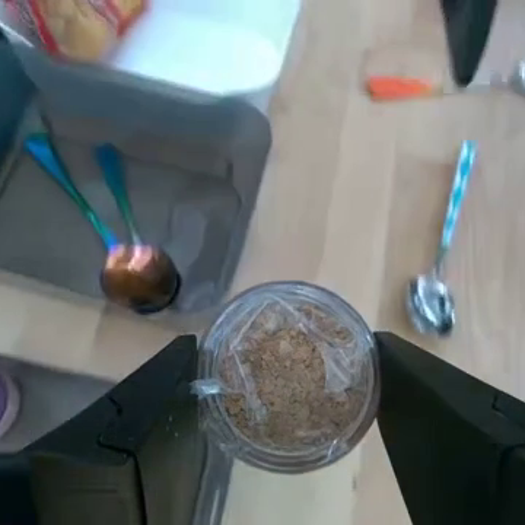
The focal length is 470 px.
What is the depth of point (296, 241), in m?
0.35
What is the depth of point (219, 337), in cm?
9.9
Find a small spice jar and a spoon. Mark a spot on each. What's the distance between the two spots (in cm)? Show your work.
Small spice jar: pixel (286, 385), depth ≈ 9.5 cm
Spoon: pixel (432, 314), depth ≈ 31.5 cm
Difference across the image ≈ 12.1 cm
Depth difference = 31.5 - 9.5 = 22.0 cm
Straight-line distance = √(difference across the image² + depth difference²) = √(12.1² + 22.0²) = 25.1 cm
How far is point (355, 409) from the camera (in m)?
0.10
